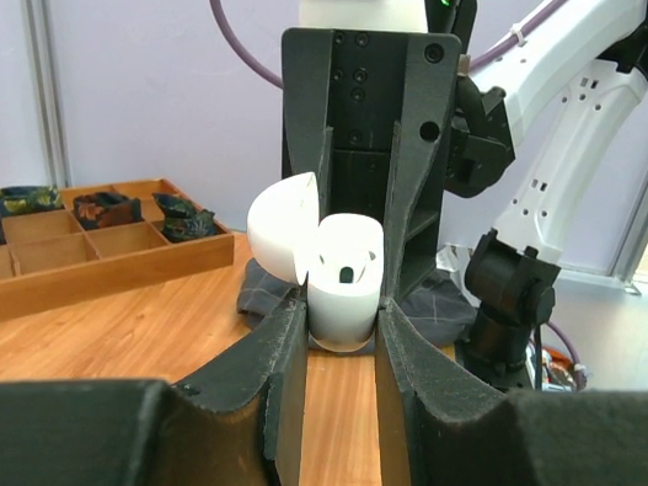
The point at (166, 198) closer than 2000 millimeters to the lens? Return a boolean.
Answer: True
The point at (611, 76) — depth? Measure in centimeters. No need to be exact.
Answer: 42 centimeters
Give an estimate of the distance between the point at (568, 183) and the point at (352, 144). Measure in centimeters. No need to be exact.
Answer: 32 centimeters
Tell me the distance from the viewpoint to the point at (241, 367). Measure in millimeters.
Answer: 88 millimeters
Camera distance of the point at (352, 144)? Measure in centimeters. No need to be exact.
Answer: 22 centimeters
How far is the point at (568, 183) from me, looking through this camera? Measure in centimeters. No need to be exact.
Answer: 44 centimeters
